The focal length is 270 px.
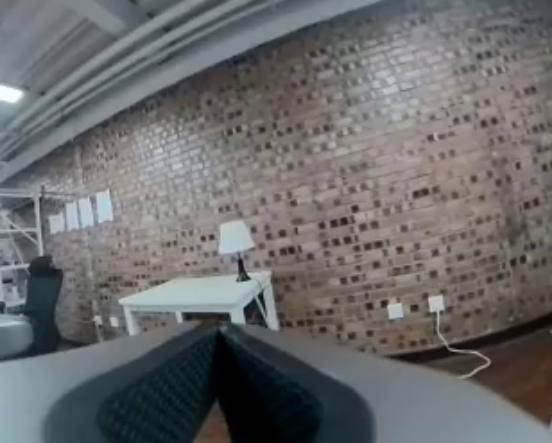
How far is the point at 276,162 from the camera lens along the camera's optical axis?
174.4 centimetres

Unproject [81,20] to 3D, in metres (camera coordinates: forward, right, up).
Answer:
(1.360, -1.428, 1.519)

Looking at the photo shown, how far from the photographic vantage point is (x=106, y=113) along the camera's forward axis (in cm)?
204.9

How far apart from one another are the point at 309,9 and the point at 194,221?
1.742 m

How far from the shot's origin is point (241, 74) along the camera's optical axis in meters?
1.752

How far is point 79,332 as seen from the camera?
2311 mm

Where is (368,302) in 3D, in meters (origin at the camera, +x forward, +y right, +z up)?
(1.656, 0.566, -0.492)

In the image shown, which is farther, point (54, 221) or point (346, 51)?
point (54, 221)

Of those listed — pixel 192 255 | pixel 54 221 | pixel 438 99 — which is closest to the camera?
pixel 438 99

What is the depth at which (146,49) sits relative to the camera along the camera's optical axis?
4.959ft

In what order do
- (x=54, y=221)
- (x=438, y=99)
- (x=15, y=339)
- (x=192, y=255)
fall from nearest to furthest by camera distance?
(x=15, y=339), (x=438, y=99), (x=192, y=255), (x=54, y=221)

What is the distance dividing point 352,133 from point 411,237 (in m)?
0.710

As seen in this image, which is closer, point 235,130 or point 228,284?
point 228,284

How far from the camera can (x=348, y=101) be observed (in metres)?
1.609

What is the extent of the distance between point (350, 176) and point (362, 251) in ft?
1.498

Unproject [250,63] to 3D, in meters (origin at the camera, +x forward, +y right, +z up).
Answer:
(1.733, -0.153, 1.126)

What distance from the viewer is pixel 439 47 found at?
4.720 feet

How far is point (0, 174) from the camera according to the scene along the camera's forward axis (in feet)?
8.729

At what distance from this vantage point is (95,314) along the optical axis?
2232 millimetres

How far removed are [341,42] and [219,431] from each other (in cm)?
241.2

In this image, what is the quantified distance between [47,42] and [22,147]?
6.158 ft

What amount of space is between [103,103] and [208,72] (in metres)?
1.154

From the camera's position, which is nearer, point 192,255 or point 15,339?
point 15,339
